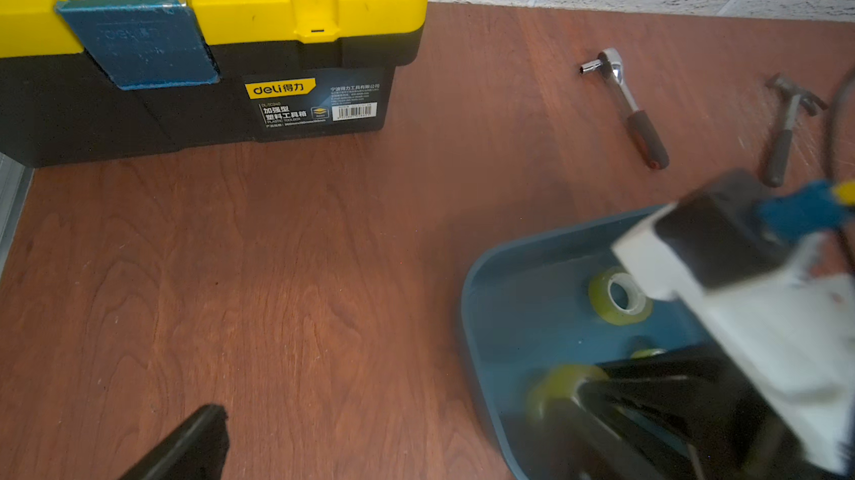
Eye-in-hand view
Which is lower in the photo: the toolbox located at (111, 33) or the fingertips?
In the photo, the fingertips appear lower than the toolbox located at (111, 33).
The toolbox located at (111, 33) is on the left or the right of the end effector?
Left, no doubt.
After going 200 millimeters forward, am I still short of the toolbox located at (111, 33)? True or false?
false
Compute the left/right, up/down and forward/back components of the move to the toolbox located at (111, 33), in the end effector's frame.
Shift 158 millimeters to the left, 90 millimeters up and 156 millimeters forward.
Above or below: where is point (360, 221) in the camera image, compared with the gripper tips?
Point (360, 221) appears above the gripper tips in the camera image.
